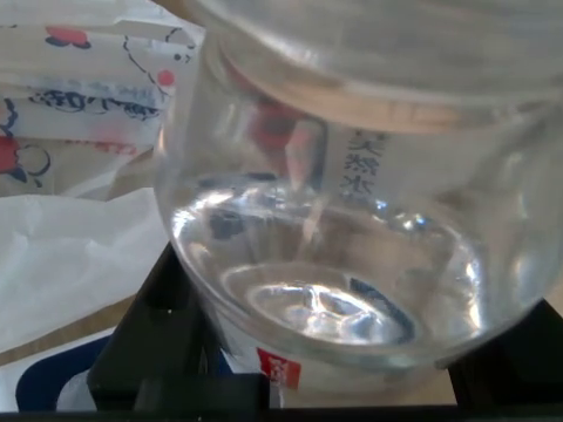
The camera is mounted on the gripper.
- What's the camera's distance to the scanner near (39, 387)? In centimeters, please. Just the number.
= 15.3
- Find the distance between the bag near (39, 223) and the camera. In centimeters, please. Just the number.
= 16.4
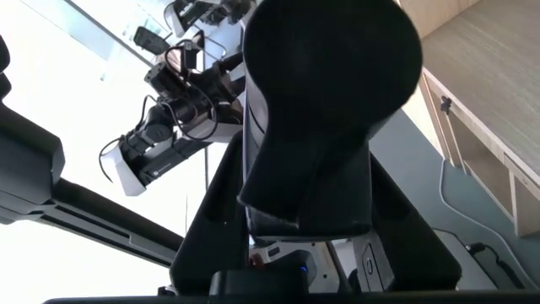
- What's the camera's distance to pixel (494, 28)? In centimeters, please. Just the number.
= 62.2
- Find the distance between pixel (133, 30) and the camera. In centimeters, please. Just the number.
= 330.1
